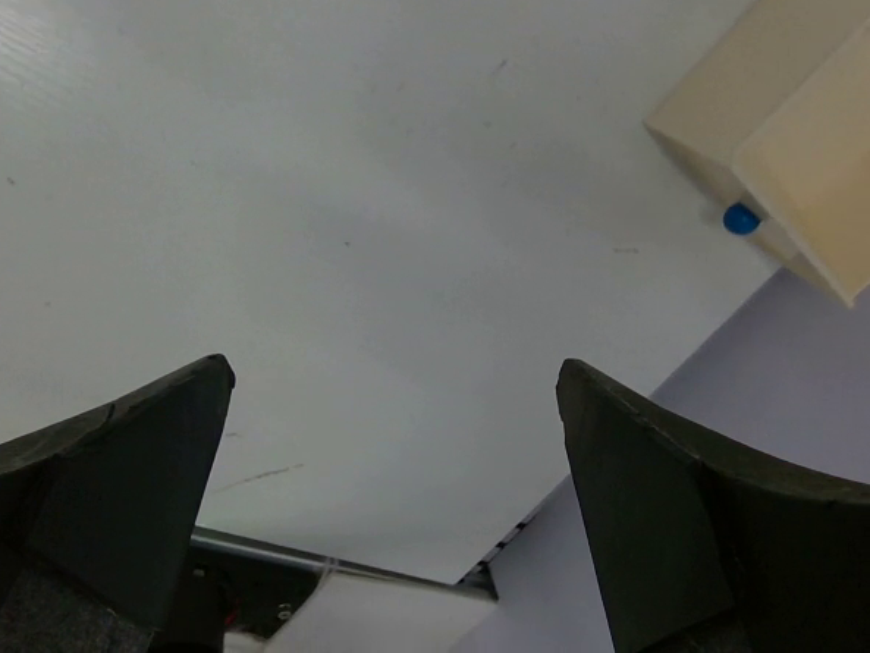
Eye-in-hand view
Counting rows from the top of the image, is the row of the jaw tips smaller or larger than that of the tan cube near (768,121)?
larger
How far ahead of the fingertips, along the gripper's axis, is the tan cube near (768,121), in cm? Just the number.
14.9
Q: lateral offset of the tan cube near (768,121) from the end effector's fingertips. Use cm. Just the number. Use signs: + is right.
+16.6
